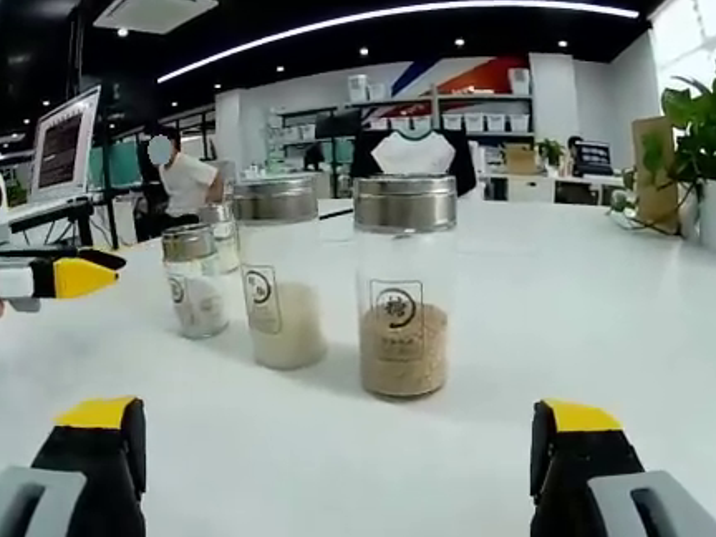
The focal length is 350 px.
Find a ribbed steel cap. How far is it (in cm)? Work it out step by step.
Pixel: (416, 203)
Edge pixels: (355, 203), (454, 203)
Span in pixels = 454 − 355 = 99 px
True span ≈ 4.8 cm
Distance from the camera = focal length × true span ÷ span in pixels = 350 × 4.8 ÷ 99 = 17.0 cm
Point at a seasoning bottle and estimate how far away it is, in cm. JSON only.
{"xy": [188, 247], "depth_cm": 24.7}
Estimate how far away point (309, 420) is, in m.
0.17
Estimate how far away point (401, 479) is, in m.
0.13
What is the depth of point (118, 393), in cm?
18.4
